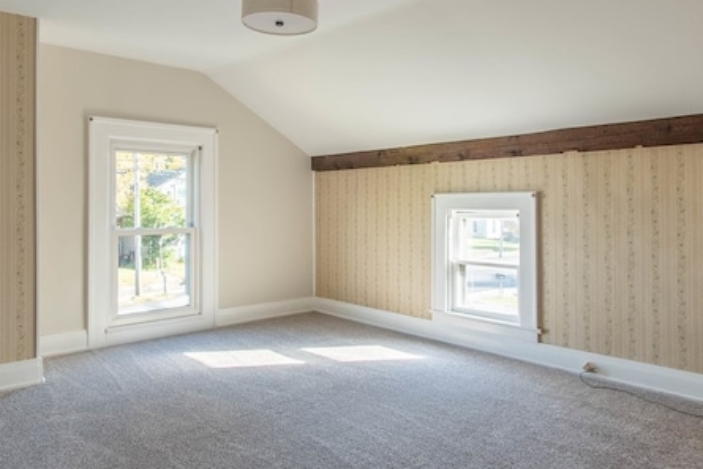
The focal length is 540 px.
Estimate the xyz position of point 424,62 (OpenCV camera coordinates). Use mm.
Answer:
(515, -1229, 3822)

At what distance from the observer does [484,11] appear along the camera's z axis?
10.4ft

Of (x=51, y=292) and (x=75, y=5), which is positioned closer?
(x=75, y=5)

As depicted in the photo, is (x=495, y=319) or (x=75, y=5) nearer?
(x=75, y=5)

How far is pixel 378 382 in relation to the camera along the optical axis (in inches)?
151

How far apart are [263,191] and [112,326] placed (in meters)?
1.99

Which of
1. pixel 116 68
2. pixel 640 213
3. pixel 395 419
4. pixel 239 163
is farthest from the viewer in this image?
pixel 239 163

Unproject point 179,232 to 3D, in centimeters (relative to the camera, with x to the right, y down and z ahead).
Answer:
(-166, -2, 518)

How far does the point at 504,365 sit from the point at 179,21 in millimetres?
3475

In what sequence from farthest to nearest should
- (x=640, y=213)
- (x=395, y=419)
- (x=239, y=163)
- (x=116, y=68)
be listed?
(x=239, y=163) > (x=116, y=68) > (x=640, y=213) > (x=395, y=419)

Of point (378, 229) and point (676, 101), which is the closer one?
point (676, 101)

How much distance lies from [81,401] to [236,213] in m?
2.55

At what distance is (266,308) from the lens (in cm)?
584

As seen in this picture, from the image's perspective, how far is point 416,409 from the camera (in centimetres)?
334

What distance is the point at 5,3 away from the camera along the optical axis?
3314mm

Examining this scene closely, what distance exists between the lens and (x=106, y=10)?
11.3 feet

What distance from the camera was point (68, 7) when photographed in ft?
11.1

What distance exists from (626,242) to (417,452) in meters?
2.16

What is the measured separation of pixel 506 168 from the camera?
4.51 meters

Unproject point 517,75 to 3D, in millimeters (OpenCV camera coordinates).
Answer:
(1113, -1077, 3643)

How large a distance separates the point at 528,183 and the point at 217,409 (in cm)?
285

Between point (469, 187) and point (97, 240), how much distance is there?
323 cm

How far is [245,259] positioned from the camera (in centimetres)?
568
